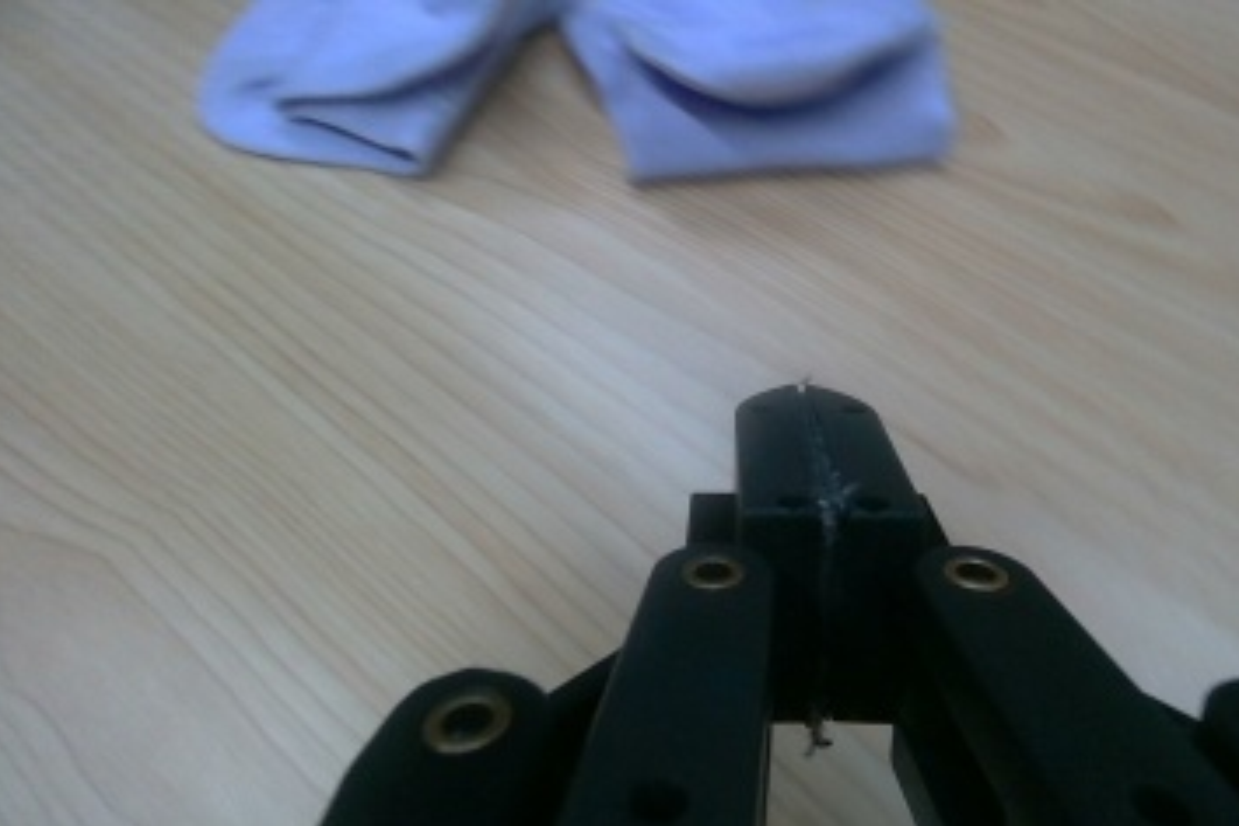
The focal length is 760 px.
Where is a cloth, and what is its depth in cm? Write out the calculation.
Pixel: (344, 78)
Endpoints: (204, 87), (488, 87)
Apparent span = 488 - 204 = 284 px
Physical span: about 7.6 cm
Distance = focal length * physical span / apparent span = 760 * 7.6 / 284 = 20.3 cm
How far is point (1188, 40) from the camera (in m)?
0.23
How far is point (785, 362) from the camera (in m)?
0.17
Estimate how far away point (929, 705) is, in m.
0.07
